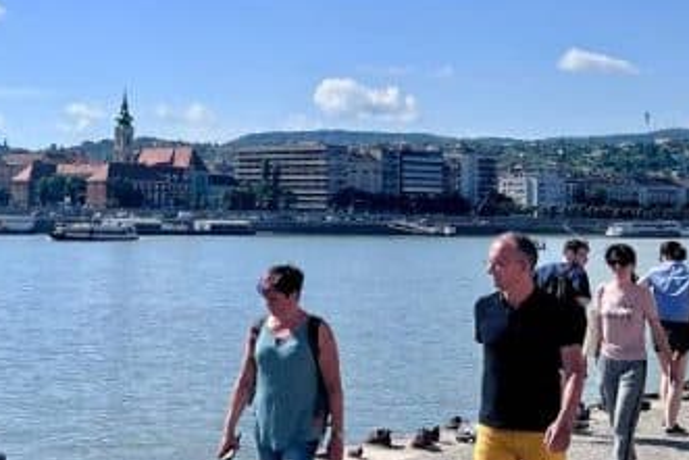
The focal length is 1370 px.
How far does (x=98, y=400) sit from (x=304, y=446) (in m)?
18.6

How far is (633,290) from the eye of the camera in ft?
36.8

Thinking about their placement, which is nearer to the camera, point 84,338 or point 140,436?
point 140,436

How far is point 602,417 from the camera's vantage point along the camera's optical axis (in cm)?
1638

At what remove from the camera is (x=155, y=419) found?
75.1ft

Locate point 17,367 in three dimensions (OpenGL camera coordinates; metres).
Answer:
(-7.51, -3.18, -31.12)

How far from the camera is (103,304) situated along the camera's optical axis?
182 feet

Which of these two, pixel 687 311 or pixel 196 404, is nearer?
pixel 687 311

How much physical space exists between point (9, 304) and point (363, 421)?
110ft

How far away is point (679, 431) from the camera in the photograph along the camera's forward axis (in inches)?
580

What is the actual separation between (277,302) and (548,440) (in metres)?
1.55

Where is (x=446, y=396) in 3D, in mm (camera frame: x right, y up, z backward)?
(1943, -3213, -26982)

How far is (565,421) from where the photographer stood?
7.07 m

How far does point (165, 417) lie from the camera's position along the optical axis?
76.1 ft

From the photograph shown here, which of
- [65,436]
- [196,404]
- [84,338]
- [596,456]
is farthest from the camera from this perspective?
[84,338]

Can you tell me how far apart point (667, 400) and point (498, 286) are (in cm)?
762

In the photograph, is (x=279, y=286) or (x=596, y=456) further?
(x=596, y=456)

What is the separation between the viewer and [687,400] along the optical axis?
58.6ft

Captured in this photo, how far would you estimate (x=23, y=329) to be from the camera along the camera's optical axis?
42268 mm

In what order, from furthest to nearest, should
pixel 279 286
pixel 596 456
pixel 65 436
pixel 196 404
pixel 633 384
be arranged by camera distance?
pixel 196 404 > pixel 65 436 > pixel 596 456 > pixel 633 384 > pixel 279 286

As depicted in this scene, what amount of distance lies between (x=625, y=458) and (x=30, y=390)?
58.4 ft

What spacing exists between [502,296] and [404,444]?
761 cm

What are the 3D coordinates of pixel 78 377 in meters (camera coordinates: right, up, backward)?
(-5.72, -3.19, -29.18)
